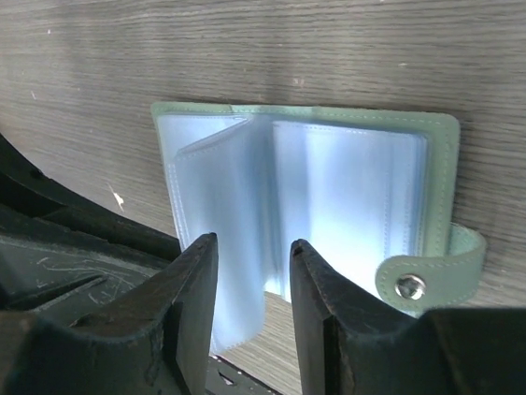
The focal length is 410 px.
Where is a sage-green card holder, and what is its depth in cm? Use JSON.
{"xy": [333, 177], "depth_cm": 16.9}
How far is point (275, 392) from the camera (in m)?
0.26
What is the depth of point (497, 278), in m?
0.15
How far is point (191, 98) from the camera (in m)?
0.22
